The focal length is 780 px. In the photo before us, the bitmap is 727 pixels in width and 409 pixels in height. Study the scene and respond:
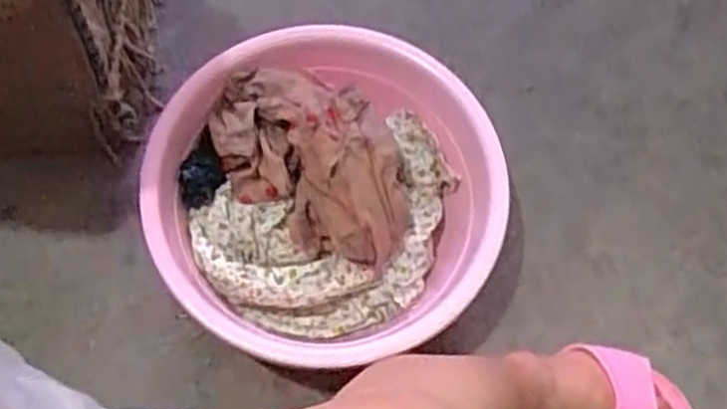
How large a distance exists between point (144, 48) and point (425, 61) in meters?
0.325

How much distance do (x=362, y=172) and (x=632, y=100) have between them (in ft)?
1.322

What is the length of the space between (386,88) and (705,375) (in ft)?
1.471

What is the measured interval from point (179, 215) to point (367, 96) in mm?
226

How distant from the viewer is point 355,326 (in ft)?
2.631

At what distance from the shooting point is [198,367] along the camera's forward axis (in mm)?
833

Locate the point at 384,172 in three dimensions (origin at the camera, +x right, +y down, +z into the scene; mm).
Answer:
(19, -31, 740)

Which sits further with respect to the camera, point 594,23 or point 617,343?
point 594,23

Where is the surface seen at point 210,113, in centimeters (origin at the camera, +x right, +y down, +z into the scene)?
(-15.7, -9.3, 78.2)

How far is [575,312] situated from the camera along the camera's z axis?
0.868 m

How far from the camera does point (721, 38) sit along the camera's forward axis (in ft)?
3.269

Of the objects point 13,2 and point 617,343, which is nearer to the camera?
point 13,2

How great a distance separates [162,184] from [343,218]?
176 millimetres

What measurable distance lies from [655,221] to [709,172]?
3.71 inches

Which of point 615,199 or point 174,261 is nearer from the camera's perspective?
point 174,261

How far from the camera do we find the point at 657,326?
860mm

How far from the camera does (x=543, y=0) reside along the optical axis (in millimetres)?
982

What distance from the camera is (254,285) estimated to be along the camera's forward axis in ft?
2.544

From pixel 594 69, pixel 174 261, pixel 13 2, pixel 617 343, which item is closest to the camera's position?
pixel 13 2

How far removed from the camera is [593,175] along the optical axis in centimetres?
92.2

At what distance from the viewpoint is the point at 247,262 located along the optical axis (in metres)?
0.776

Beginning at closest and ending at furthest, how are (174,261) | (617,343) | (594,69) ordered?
(174,261) → (617,343) → (594,69)

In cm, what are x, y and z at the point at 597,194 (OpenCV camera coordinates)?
(26.8, -1.3, 91.6)
